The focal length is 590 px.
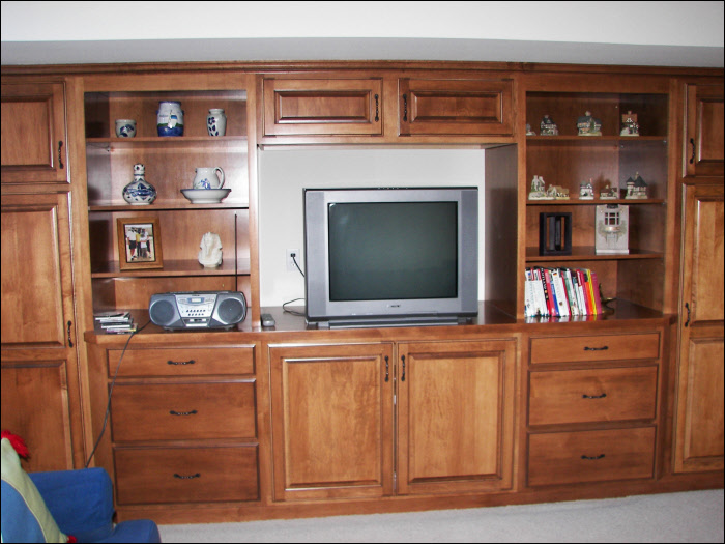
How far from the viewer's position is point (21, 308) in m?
2.41

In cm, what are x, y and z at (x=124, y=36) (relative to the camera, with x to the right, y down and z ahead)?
(-83, -82, 206)

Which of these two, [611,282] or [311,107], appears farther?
[611,282]

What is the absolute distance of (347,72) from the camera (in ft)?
7.99

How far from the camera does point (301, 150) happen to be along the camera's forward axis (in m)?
2.85

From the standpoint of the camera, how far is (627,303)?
9.55 feet

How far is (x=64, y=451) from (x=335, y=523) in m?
1.18

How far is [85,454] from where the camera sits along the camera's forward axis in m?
2.47

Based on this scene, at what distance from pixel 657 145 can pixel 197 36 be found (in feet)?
6.60

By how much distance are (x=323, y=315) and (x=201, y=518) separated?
3.32 feet

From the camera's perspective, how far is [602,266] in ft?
9.93

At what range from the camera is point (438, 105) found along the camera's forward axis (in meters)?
2.48

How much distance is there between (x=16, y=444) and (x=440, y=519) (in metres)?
1.67

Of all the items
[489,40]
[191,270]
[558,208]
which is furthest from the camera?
[558,208]

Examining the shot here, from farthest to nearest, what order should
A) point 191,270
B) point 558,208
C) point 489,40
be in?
point 558,208
point 191,270
point 489,40

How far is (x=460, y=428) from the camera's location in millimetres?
2566

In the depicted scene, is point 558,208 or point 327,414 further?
point 558,208

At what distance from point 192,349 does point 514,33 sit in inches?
69.0

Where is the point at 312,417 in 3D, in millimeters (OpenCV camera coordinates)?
(-214, 618, 2500)

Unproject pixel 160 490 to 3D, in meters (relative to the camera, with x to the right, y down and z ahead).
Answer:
(-0.86, 0.92, 2.48)

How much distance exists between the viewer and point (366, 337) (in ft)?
8.15

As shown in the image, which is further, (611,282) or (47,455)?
(611,282)

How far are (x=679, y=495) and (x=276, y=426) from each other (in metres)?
1.87
